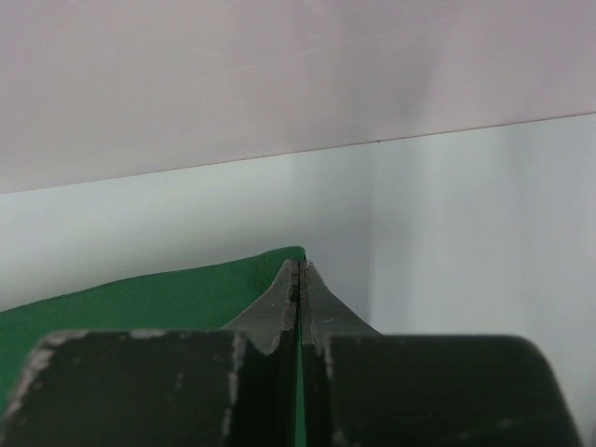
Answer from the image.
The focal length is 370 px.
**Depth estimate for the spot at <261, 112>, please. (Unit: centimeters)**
Looks like 21.4 cm.

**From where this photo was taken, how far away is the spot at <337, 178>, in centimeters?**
Its depth is about 25.2 cm.

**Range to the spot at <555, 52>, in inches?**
It's roughly 6.2 in from the lens.

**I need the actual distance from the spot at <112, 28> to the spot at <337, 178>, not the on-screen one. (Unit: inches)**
Around 6.0 in, point to point.

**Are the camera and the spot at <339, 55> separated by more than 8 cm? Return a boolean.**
True

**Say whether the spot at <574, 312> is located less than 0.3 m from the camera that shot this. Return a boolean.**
True

